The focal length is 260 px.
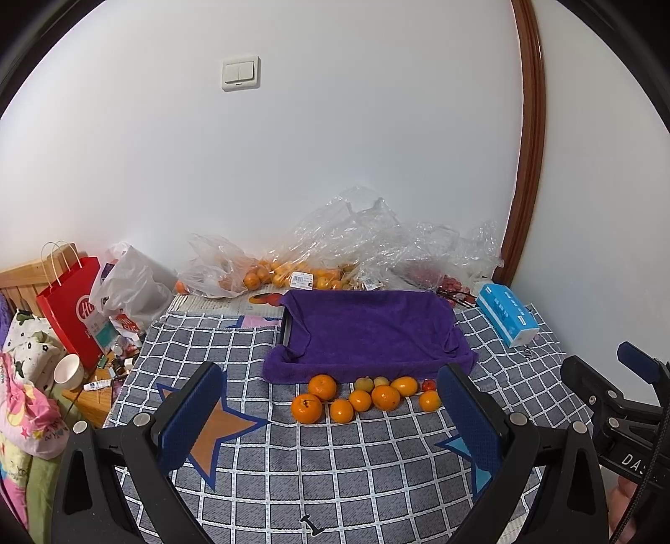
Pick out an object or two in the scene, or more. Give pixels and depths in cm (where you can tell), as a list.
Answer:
- white cup [69,370]
- purple towel [368,331]: 48.5 cm
- red paper bag [75,310]
- grey checked bedspread [335,460]: 27.1 cm
- white barcode label [302,279]: 58.1 cm

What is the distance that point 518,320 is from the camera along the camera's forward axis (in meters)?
0.42

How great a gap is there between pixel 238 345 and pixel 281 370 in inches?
4.70

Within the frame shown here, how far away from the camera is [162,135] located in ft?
1.47

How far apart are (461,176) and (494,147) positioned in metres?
0.15

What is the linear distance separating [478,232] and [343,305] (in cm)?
41.3

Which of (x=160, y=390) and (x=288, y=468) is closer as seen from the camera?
(x=288, y=468)

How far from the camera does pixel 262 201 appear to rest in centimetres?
58.3

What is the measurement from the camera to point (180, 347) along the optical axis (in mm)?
417

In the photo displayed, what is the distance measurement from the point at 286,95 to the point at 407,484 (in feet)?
2.40

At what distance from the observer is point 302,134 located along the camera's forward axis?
505 mm

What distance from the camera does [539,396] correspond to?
325 mm

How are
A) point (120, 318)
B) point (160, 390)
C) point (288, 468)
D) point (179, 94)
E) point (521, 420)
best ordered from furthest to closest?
point (120, 318)
point (179, 94)
point (160, 390)
point (288, 468)
point (521, 420)

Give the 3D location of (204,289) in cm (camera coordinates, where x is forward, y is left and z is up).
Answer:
(50.8, 27.2, 0.3)

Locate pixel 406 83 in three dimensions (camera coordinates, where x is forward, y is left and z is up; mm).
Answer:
(442, -179, 489)

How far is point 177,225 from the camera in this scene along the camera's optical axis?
1.919 ft

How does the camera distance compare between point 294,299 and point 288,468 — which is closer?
point 288,468

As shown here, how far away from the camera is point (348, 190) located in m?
0.59
